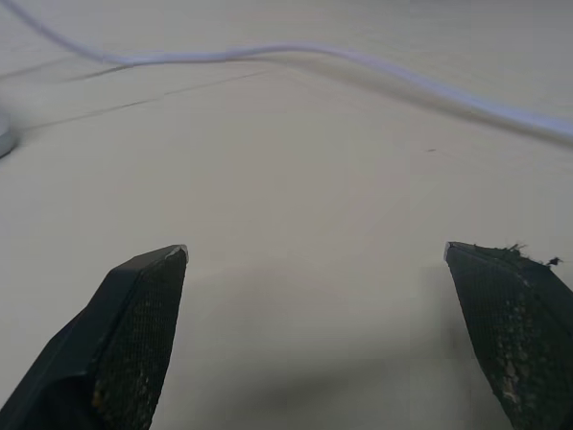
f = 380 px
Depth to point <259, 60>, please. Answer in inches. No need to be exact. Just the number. 9
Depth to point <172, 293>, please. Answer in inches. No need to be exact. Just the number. 3
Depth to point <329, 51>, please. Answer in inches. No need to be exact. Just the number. 9
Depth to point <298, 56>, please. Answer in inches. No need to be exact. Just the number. 9
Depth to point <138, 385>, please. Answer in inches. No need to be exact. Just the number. 3
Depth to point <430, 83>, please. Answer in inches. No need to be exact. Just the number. 7
